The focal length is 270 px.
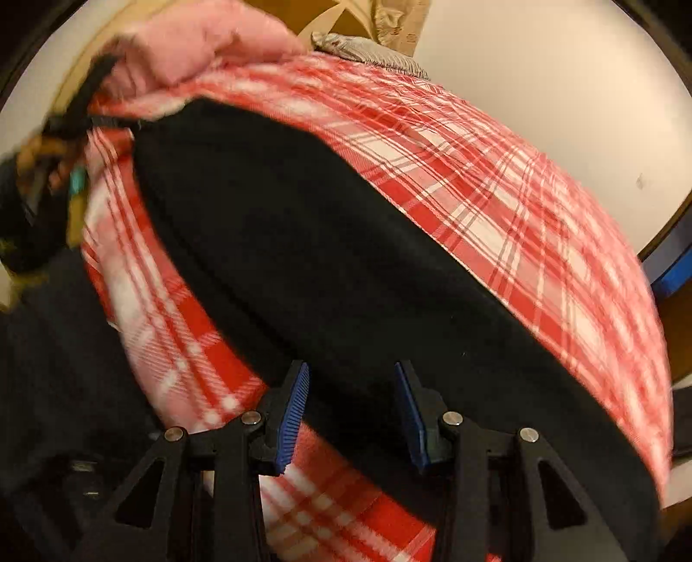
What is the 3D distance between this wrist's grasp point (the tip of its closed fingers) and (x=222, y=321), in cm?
7.6

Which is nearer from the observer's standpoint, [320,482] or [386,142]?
[320,482]

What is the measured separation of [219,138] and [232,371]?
230 mm

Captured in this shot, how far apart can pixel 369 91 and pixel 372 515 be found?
2.314 feet

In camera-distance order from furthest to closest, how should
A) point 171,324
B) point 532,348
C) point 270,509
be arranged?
point 532,348
point 171,324
point 270,509

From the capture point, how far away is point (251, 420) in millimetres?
74

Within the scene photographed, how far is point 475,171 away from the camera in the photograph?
35.8 centimetres

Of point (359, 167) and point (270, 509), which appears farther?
point (359, 167)

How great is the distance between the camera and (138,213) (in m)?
0.160

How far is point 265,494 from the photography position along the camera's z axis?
0.097m

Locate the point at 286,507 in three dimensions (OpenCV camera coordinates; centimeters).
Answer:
(-3.0, 10.0, 9.6)

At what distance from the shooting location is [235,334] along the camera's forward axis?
0.447 ft

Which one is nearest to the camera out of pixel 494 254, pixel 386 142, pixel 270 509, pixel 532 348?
pixel 270 509

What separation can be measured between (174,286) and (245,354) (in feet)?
0.213

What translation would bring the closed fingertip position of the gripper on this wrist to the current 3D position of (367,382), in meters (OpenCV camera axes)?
(0.009, 0.007, 0.003)

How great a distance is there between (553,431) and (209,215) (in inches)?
11.83

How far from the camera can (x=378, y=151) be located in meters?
0.293

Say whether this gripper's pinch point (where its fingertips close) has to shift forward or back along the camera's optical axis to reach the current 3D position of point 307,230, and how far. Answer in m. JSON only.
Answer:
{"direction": "forward", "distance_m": 0.047}

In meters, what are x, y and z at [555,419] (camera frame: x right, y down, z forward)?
(0.158, 0.092, 0.141)

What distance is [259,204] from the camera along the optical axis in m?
0.181

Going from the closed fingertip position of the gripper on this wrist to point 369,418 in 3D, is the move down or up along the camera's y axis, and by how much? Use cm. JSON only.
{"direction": "down", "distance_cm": 2.3}

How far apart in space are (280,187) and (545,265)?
32.7 cm

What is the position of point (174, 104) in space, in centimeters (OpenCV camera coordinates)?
(-28.5, -31.7, 27.8)

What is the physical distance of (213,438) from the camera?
6.6 centimetres

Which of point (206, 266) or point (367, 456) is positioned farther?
point (206, 266)

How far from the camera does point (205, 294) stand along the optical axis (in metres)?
0.143

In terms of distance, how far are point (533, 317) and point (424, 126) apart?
39.5 centimetres
